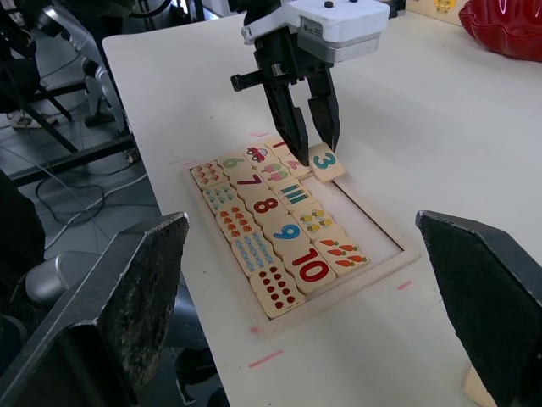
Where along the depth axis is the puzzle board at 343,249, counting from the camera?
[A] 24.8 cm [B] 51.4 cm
[A] 24.8 cm
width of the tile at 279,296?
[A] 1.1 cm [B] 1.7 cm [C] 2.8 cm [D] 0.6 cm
[C] 2.8 cm
